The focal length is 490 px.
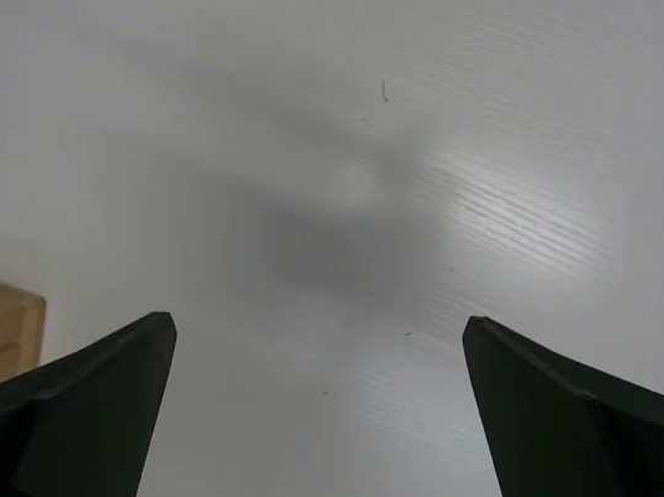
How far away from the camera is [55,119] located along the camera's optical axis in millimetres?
309

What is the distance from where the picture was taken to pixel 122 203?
0.312m

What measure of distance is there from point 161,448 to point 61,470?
280 millimetres

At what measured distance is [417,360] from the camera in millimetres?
305

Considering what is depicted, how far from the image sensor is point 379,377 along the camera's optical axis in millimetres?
310

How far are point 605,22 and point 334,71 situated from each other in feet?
0.484

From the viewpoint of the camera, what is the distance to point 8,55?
1.005 feet

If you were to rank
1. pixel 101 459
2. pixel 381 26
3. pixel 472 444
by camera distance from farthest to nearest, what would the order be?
1. pixel 472 444
2. pixel 381 26
3. pixel 101 459

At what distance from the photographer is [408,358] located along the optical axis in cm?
30.6

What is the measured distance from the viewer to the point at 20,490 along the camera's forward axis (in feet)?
0.244

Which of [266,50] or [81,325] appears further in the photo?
[81,325]

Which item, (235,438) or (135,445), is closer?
(135,445)

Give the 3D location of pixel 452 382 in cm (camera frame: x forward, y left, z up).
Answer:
(30.5, -7.5, -8.4)

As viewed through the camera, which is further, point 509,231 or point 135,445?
point 509,231

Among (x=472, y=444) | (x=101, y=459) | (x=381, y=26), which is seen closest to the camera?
(x=101, y=459)

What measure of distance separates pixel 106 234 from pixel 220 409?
13.9cm

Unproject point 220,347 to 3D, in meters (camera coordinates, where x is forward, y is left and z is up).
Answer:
(0.320, 0.074, -0.066)

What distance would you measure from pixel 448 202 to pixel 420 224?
0.069 ft

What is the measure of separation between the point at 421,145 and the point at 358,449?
0.652 feet

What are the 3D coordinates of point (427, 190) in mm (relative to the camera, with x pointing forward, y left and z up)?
(288, -56, 34)

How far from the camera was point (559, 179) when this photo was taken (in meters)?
0.279

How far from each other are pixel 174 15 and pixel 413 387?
270 millimetres

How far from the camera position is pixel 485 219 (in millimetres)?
287
